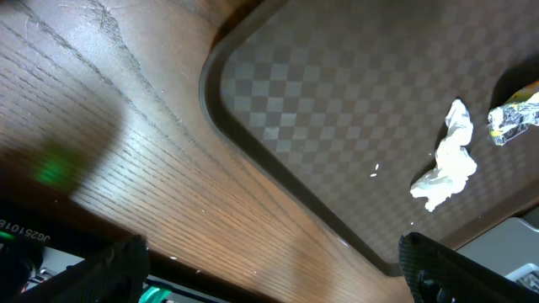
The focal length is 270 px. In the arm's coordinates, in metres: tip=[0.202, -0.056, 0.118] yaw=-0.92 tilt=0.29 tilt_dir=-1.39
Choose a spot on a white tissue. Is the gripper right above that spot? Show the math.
White tissue: pixel (442, 182)
Going straight down, the gripper lands at: (224, 103)
Gap right in the picture ≈ 0.219 m
Gap up in the picture ≈ -0.104 m
Picture right, in the arm's axes = (cos(yaw), sin(yaw)) = (cos(-0.92), sin(-0.92)) = (0.606, -0.796)
Picture up, in the arm's axes = (-sin(yaw), cos(yaw)) = (0.796, 0.606)
Move = gap right × picture right + gap up × picture up = 0.219 × (0.606, -0.796) + (-0.104) × (0.796, 0.606) = (0.050, -0.237) m
Goal = tip + move = (0.202, -0.056) + (0.050, -0.237) = (0.252, -0.293) m
Distance to move = √(0.050² + (-0.237)²) = 0.242 m
Lined up (within 0.02 m)? 0.242 ≥ 0.02, so no
